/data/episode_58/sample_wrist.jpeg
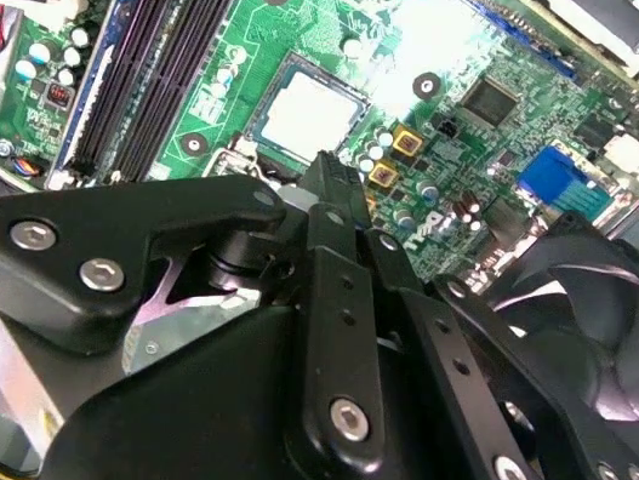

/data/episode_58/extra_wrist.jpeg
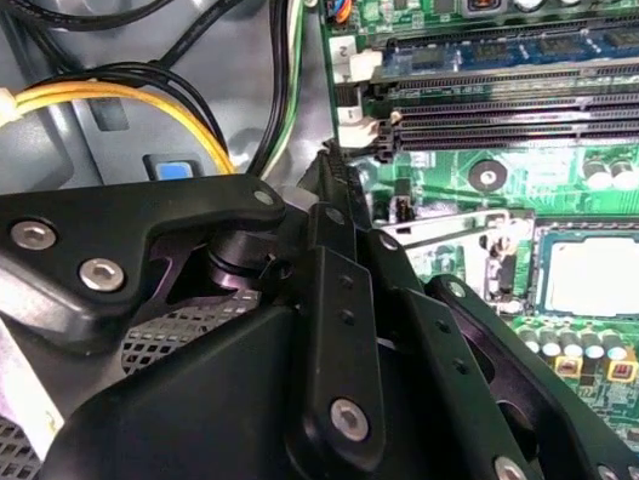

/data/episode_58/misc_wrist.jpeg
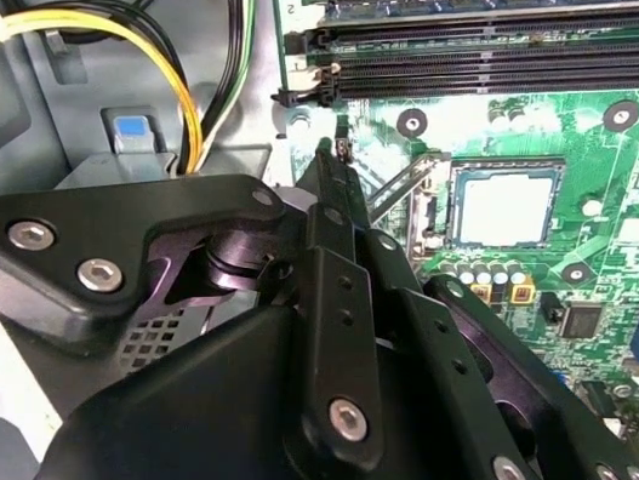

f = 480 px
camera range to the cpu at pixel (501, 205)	0.199 metres
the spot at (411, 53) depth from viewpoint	0.168 metres
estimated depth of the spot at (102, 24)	0.124 metres
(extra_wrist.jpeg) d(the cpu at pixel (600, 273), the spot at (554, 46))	0.086 metres
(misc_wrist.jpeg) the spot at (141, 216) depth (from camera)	0.087 metres
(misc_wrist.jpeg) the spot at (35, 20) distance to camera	0.115 metres
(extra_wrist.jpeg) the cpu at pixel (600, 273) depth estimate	0.166 metres
